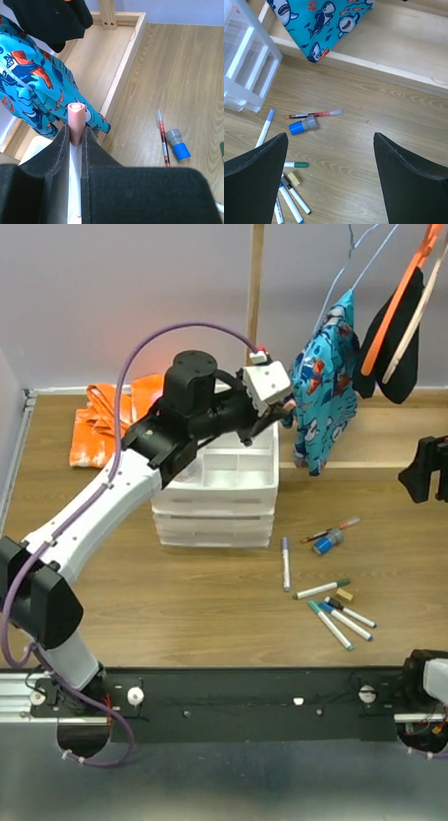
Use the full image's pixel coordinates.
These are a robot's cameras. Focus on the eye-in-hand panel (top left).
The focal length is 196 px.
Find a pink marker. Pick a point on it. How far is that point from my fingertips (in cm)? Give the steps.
Where the fingertips would meet: at (77, 131), depth ≈ 14.9 cm
Pink marker: at (76, 115), depth ≈ 13.3 cm
Forward = object depth − fingertip depth = 13.3 − 14.9 = -1.6 cm
Right of the fingertips ≈ 0.0 cm
Down from the fingertips ≈ -1.3 cm
Total distance = √(forward² + right² + down²) = √((-1.6)² + 0.0² + (-1.3)²) = 2.1 cm
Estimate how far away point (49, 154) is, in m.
0.091
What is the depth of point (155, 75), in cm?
54.2
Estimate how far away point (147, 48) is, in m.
0.594
